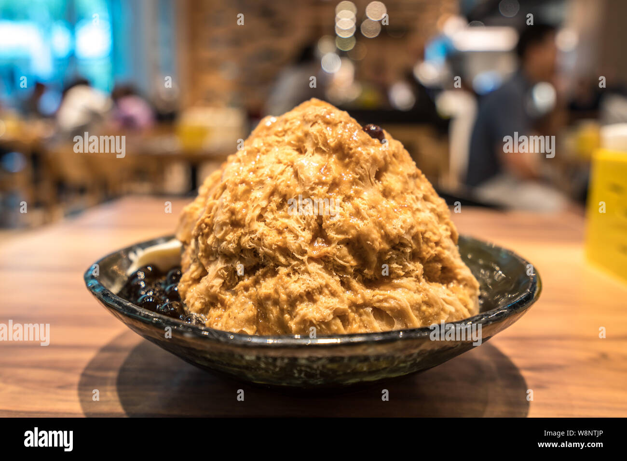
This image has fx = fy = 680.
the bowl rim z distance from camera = 31.5 centimetres
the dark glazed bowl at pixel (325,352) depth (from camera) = 31.1 centimetres
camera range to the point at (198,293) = 38.7 centimetres
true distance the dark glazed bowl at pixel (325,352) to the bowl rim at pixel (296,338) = 1.5 centimetres
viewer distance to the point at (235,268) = 38.3 centimetres
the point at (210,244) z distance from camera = 39.1 centimetres
